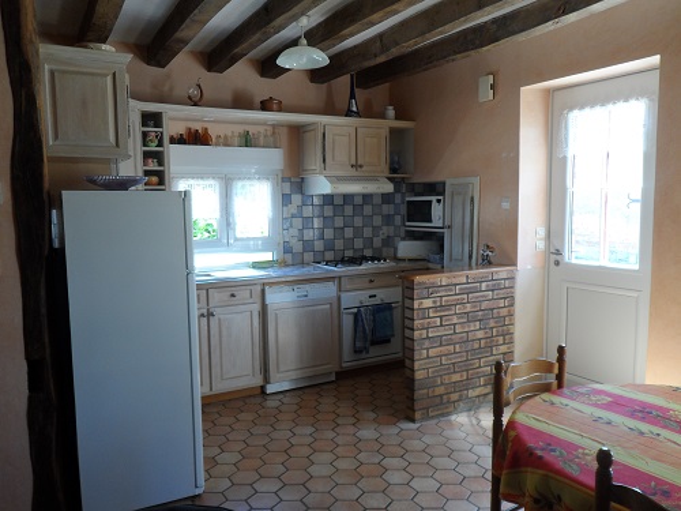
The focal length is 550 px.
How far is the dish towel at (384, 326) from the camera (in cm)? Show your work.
Edge pixels: (383, 303), (383, 344)
Actual size ≈ 34.8 cm
Size in pixels = 344 − 303 = 41 px
Distance from the camera = focal length × actual size ÷ size in pixels = 550 × 34.8 ÷ 41 = 466.8 cm
